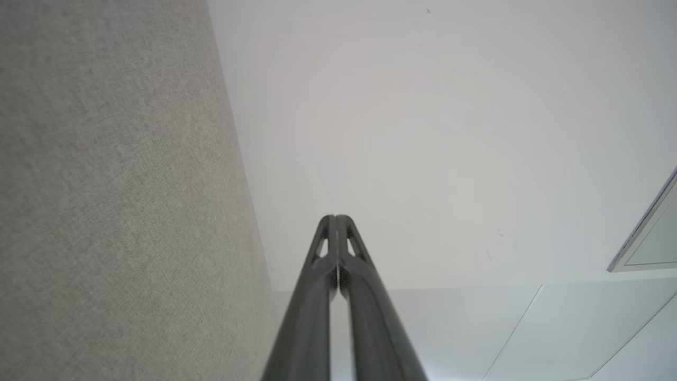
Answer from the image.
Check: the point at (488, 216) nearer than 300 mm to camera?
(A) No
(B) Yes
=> A
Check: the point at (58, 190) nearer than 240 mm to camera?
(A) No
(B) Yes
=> B
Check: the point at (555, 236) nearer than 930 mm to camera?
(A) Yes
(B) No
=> A
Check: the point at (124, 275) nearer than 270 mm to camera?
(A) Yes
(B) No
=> A
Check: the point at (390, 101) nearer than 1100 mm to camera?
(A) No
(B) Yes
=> B
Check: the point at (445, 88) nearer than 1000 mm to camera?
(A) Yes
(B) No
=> A
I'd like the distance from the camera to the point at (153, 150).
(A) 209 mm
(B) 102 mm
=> A
